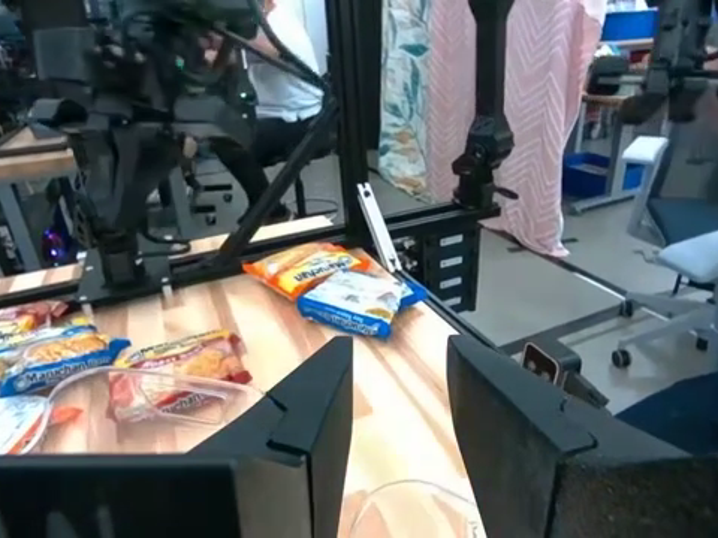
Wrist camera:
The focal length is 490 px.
Question: How far away does the point at <162, 393> sit from the point where this was shot in centimeters? Just the number.
Answer: 49.8

Question: Next, the distance between the point at <162, 393> and the point at <54, 316>. (Unit: centimeters) Just the number.
Answer: 24.3

Question: Is the point at <313, 390> in excess of 3 cm from the lens? (yes/no)
Answer: yes

